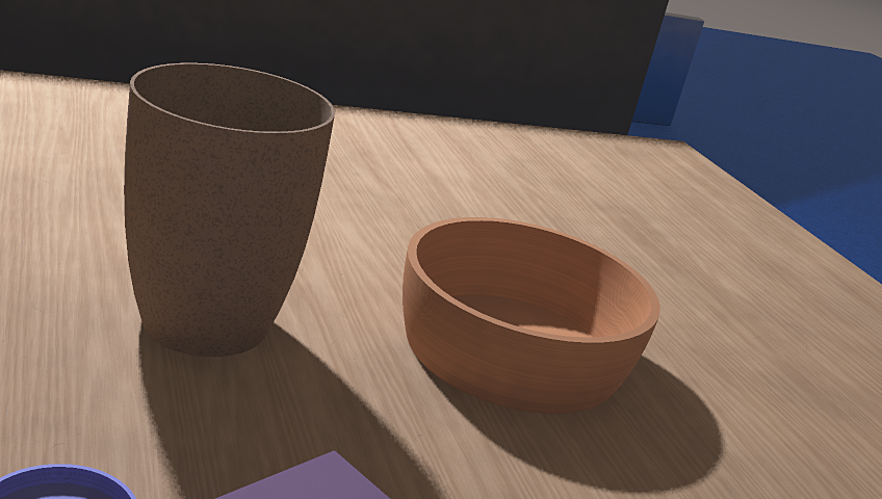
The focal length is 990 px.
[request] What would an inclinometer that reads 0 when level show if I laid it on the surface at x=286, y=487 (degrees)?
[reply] 0°.
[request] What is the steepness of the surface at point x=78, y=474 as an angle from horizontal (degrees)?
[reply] 86°.
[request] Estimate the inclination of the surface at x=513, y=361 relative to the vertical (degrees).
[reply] 7°.
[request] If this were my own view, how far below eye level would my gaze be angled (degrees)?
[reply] 24°.
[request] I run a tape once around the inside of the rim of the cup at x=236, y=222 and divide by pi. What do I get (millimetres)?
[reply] 88 millimeters.
